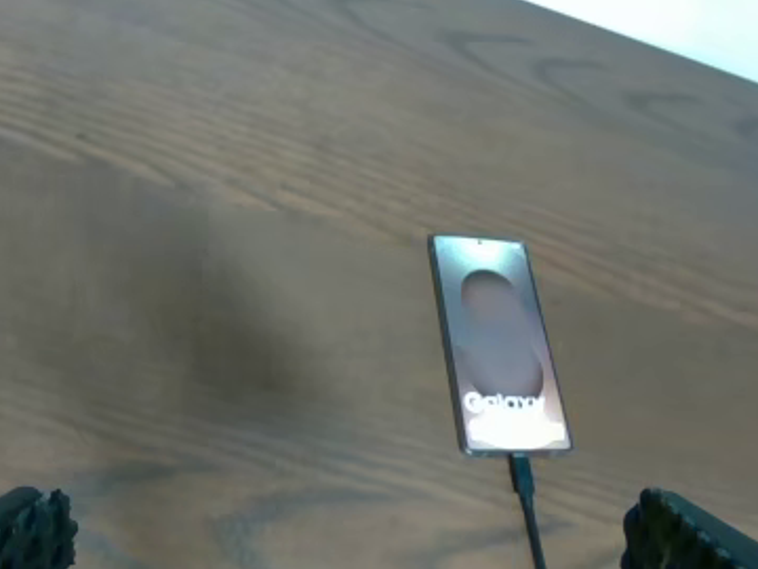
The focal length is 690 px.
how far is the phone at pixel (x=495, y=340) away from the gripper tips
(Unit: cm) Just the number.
39.3

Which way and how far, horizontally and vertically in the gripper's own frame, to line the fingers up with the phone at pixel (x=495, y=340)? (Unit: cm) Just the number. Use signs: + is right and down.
(10.1, 16.9)

